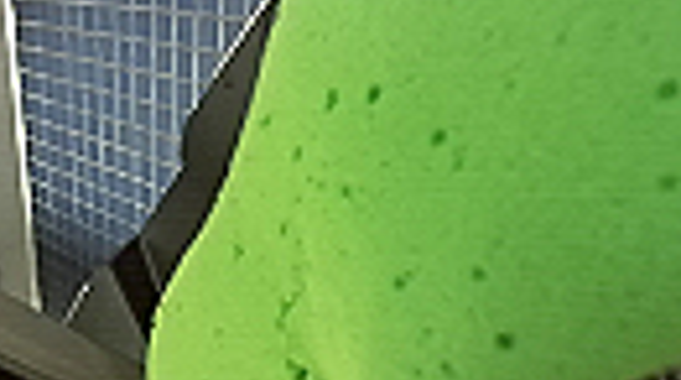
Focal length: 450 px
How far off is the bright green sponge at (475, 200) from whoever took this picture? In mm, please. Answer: 63 millimetres
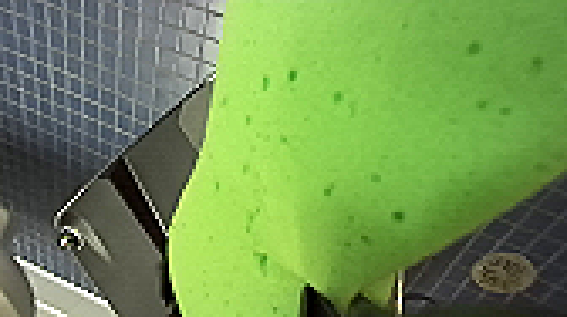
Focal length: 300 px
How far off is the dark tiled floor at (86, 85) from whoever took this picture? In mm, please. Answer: 741 millimetres
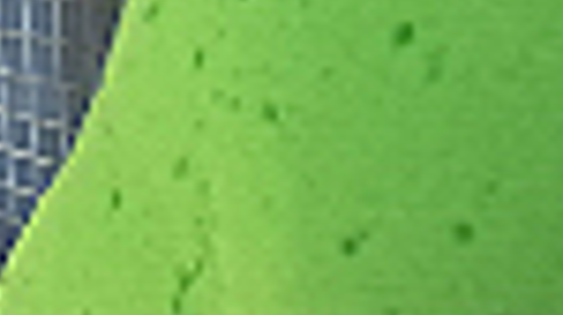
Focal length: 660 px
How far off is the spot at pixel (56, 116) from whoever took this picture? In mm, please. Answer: 747 millimetres
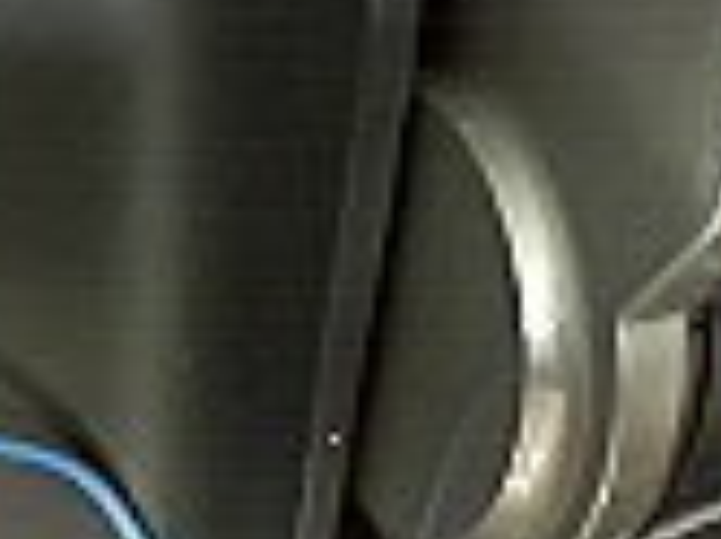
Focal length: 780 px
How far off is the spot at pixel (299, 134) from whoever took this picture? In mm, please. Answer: 154 millimetres
